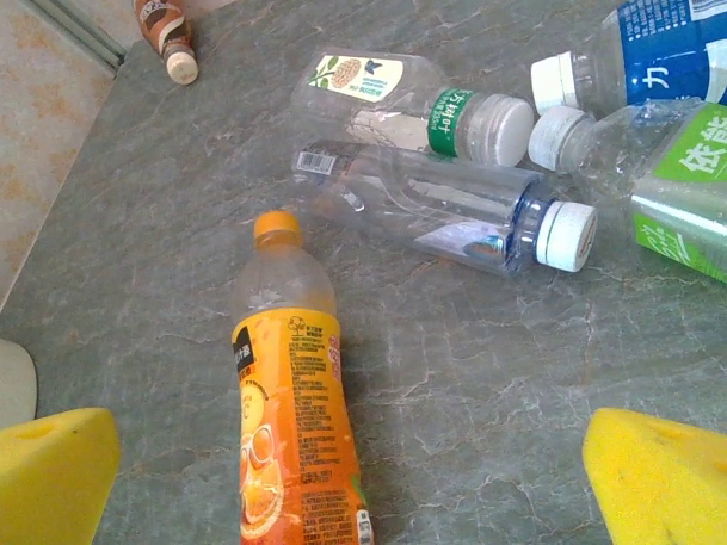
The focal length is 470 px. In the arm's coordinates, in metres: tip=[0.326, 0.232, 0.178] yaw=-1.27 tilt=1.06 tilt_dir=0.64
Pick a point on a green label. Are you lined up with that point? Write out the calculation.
Green label: at (444, 115)
Going straight down, the gripper lands at: (528, 478)
Error right in the image ≈ -0.002 m
Error up in the image ≈ 0.185 m
Image right, in the arm's axes = (cos(yaw), sin(yaw)) = (cos(-1.27), sin(-1.27)) = (0.296, -0.955)
Image up, in the arm's axes = (-sin(yaw), cos(yaw)) = (0.955, 0.296)
Move = error right × image right + error up × image up = -0.002 × (0.296, -0.955) + 0.185 × (0.955, 0.296) = (0.176, 0.057) m
Goal = tip + move = (0.326, 0.232) + (0.176, 0.057) = (0.502, 0.289) m
Distance to move = √(0.176² + 0.057²) = 0.185 m
Lined up (within 0.02 m)? 0.185 ≥ 0.02, so no
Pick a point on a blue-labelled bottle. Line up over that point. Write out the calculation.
Blue-labelled bottle: at (490, 217)
Going straight down, the gripper lands at: (528, 478)
Error right in the image ≈ 0.012 m (measured parallel to the ground, though from here the point appears left of the landing spot)
Error up in the image ≈ 0.110 m
Image right, in the arm's axes = (cos(yaw), sin(yaw)) = (cos(-1.27), sin(-1.27)) = (0.296, -0.955)
Image up, in the arm's axes = (-sin(yaw), cos(yaw)) = (0.955, 0.296)
Move = error right × image right + error up × image up = 0.012 × (0.296, -0.955) + 0.110 × (0.955, 0.296) = (0.109, 0.021) m
Goal = tip + move = (0.326, 0.232) + (0.109, 0.021) = (0.435, 0.253) m
Distance to move = √(0.109² + 0.021²) = 0.111 m
Already lined up (within 0.02 m)? 0.111 ≥ 0.02, so no
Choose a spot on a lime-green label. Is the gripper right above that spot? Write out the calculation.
Lime-green label: at (696, 160)
Going straight down, the gripper lands at: (528, 478)
Error right in the image ≈ 0.096 m
Error up in the image ≈ 0.106 m
Image right, in the arm's axes = (cos(yaw), sin(yaw)) = (cos(-1.27), sin(-1.27)) = (0.296, -0.955)
Image up, in the arm's axes = (-sin(yaw), cos(yaw)) = (0.955, 0.296)
Move = error right × image right + error up × image up = 0.096 × (0.296, -0.955) + 0.106 × (0.955, 0.296) = (0.130, -0.060) m
Goal = tip + move = (0.326, 0.232) + (0.130, -0.060) = (0.456, 0.172) m
Distance to move = √(0.130² + (-0.060)²) = 0.143 m
Lined up (within 0.02 m)? 0.143 ≥ 0.02, so no
